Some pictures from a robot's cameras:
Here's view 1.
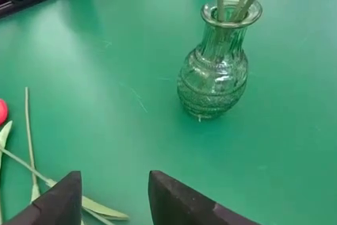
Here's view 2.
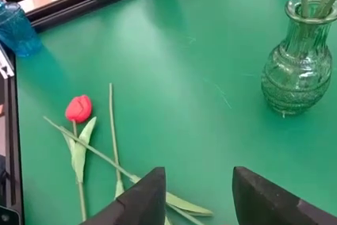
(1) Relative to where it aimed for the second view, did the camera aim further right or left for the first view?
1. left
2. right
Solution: 2
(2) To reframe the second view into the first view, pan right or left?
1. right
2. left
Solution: 1
